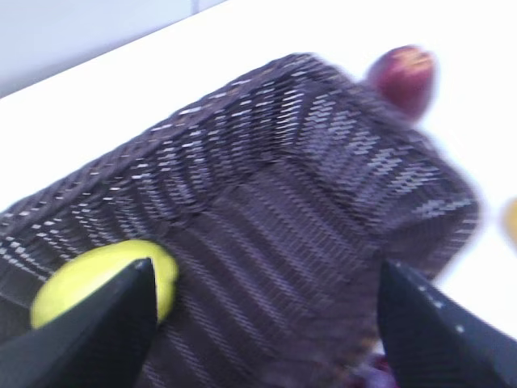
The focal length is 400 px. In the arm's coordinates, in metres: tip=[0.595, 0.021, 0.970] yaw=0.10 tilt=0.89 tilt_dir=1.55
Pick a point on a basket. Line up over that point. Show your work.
Basket: at (323, 186)
Where the gripper would land: (220, 362)
Gap right in the picture ≈ 0.089 m
Gap up in the picture ≈ 0.157 m
Picture right, in the arm's axes = (cos(yaw), sin(yaw)) = (cos(0.10), sin(0.10)) = (0.995, 0.100)
Picture up, in the arm's axes = (-sin(yaw), cos(yaw)) = (-0.100, 0.995)
Move = gap right × picture right + gap up × picture up = 0.089 × (0.995, 0.100) + 0.157 × (-0.100, 0.995) = (0.073, 0.165) m
New position = tip + move = (0.595, 0.021) + (0.073, 0.165) = (0.668, 0.186) m
Length of the move = √(0.073² + 0.165²) = 0.180 m
Lined up to begin with (within 0.02 m)? 0.180 ≥ 0.02, so no
